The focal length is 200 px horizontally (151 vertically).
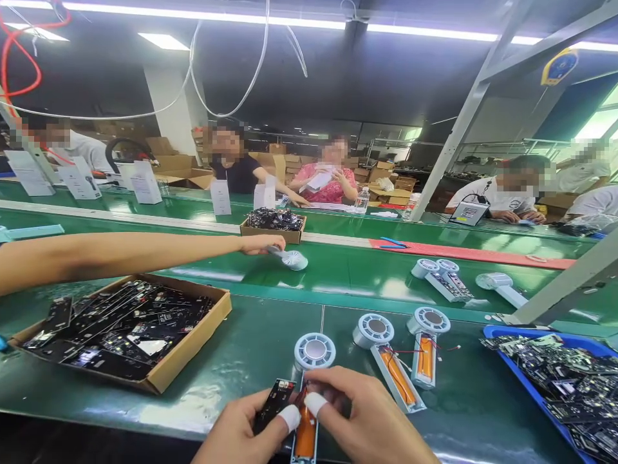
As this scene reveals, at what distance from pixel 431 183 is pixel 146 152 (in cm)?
171.1

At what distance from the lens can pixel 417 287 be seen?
0.58m

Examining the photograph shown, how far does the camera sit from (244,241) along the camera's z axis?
0.47m

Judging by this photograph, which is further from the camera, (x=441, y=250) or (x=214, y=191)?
(x=214, y=191)

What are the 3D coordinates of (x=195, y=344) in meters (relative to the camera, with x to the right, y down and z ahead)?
(-0.172, 0.226, 0.309)

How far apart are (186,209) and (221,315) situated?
111.0 cm

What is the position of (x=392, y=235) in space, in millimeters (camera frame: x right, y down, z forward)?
(498, 25, 1199)

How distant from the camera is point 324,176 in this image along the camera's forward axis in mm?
1035

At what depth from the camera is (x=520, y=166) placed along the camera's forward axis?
3.848 ft

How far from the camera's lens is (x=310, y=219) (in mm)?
1243

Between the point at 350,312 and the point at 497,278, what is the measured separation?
0.45 metres

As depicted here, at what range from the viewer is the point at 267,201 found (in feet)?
2.81

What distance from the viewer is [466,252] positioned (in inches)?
29.82

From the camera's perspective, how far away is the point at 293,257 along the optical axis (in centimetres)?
54.0

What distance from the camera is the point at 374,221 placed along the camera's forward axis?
45.34 inches

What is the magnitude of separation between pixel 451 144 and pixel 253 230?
2.972ft

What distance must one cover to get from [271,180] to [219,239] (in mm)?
545

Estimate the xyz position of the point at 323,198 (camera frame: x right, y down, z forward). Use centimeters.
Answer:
(9.8, -29.4, 134.5)

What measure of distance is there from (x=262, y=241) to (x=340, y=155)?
1.07 m
